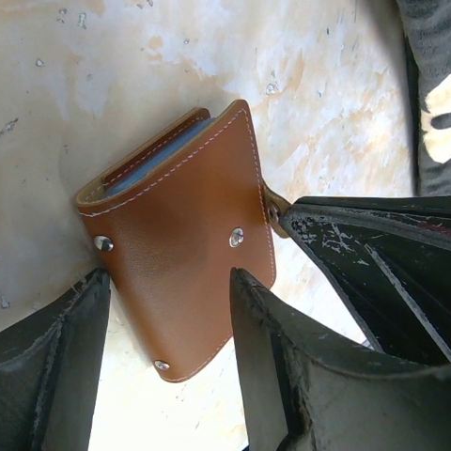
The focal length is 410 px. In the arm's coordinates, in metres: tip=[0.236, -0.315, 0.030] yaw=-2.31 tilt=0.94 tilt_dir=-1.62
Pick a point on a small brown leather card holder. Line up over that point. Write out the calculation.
Small brown leather card holder: pixel (173, 210)
Spot straight below the gripper: (160, 275)
Gap right in the picture: about 0.003 m
Gap up in the picture: about 0.025 m
Picture right, in the arm's axes = (cos(yaw), sin(yaw)) = (cos(-2.31), sin(-2.31)) = (-0.674, -0.739)
Picture up, in the arm's axes = (-sin(yaw), cos(yaw)) = (0.739, -0.674)
Move = gap right * picture right + gap up * picture up = 0.003 * (-0.674, -0.739) + 0.025 * (0.739, -0.674) = (0.016, -0.019) m
Goal = tip + move = (0.236, -0.315) + (0.016, -0.019) = (0.252, -0.334) m
Distance to move = sqrt(0.016^2 + (-0.019)^2) = 0.025 m
Lined up before moving (within 0.02 m)? 0.025 >= 0.02, so no
